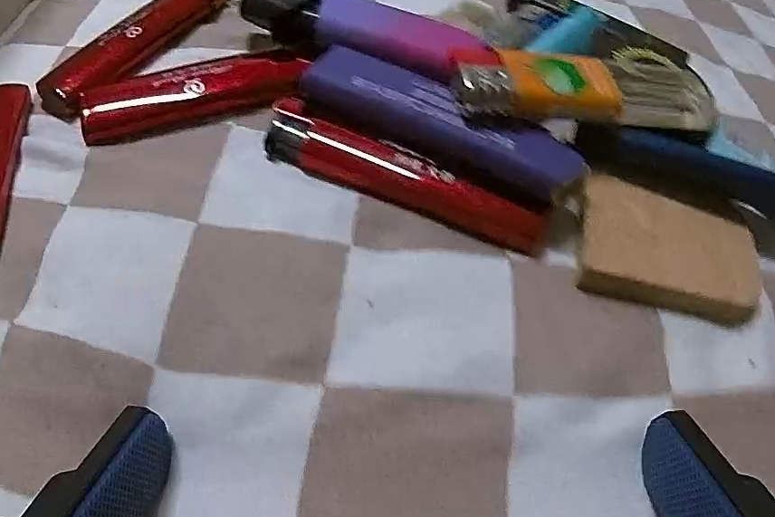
Which half of the frame is the worse place to drop a tool that must not touch the red lighter at pixel (x=160, y=22), left or right? left
If a strip of tape covers one side edge of the picture far enough to hide the purple lighter at pixel (x=392, y=103) but not the red lighter at pixel (x=160, y=22), which edge is it on: right or left? right
